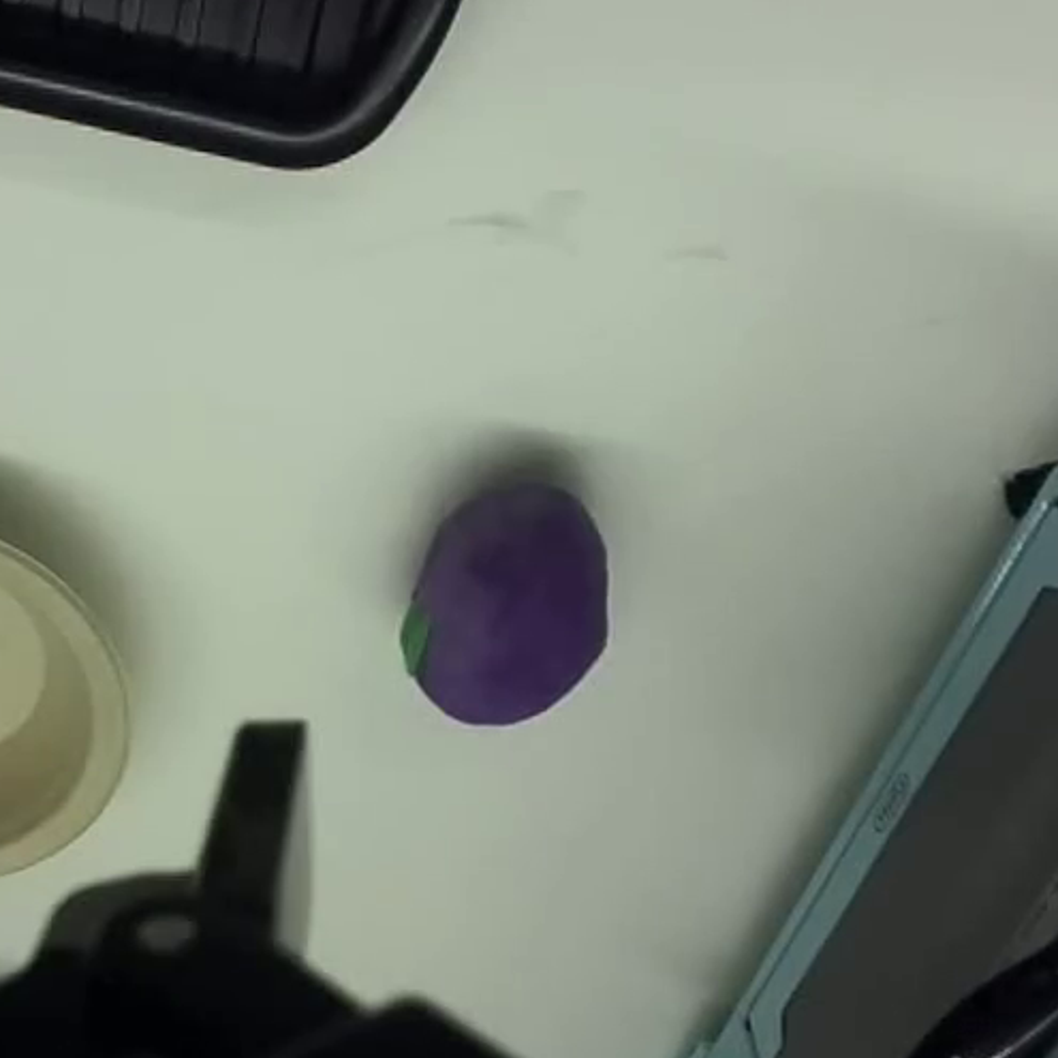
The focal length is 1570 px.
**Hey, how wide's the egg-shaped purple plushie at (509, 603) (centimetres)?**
6.5 centimetres

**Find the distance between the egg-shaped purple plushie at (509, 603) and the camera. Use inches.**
20.1 inches

